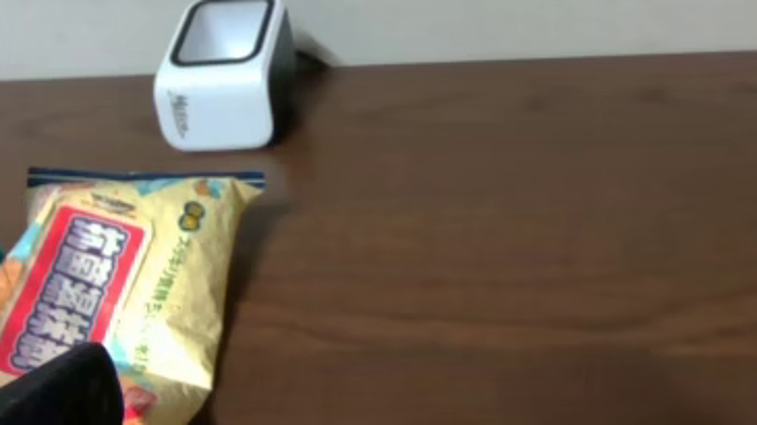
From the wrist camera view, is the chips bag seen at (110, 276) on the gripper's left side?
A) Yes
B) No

A)

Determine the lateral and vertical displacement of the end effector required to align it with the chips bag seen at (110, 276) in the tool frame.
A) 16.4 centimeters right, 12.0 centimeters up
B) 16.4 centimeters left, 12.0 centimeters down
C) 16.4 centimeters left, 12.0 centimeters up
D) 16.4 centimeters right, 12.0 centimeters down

B)

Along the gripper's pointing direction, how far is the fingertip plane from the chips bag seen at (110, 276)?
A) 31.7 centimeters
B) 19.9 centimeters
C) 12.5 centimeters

B)

